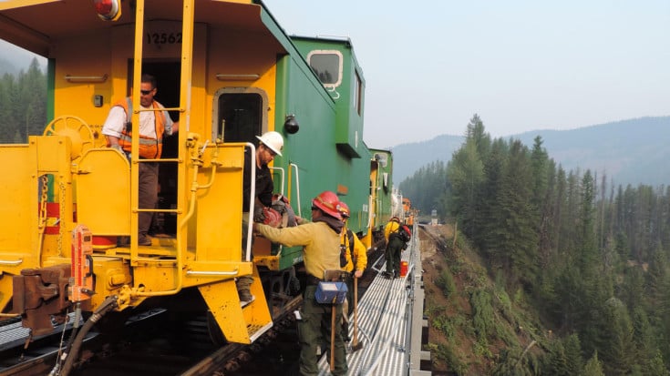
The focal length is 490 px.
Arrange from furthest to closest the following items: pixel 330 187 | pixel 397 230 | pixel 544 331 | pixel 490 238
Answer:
1. pixel 490 238
2. pixel 544 331
3. pixel 397 230
4. pixel 330 187

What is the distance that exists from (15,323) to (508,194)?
6685 cm

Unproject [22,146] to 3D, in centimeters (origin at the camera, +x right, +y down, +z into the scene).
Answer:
(-254, -34, 395)

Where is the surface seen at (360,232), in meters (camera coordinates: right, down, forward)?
(0.63, 1.10, 11.94)

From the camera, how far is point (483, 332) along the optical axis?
36.7 meters

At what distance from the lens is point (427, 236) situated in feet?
184

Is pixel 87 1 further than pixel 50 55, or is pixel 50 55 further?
pixel 50 55

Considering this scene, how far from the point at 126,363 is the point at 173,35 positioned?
11.8 feet

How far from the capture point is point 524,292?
205ft

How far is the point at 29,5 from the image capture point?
4316mm

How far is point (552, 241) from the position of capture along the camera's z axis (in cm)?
7756

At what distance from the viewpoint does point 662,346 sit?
168 feet

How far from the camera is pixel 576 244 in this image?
75.9 m

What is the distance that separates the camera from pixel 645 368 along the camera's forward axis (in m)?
44.4

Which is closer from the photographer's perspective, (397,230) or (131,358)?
(131,358)

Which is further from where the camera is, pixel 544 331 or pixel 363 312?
pixel 544 331

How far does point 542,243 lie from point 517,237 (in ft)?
48.2

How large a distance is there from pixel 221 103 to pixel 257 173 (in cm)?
114

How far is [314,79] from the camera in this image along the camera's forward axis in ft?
20.8

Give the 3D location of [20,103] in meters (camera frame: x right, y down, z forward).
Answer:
(-44.03, -11.87, 68.00)

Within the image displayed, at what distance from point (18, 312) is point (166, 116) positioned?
6.84 feet

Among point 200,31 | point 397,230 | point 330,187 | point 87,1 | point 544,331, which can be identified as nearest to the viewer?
point 87,1

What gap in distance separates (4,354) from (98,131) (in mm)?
2659
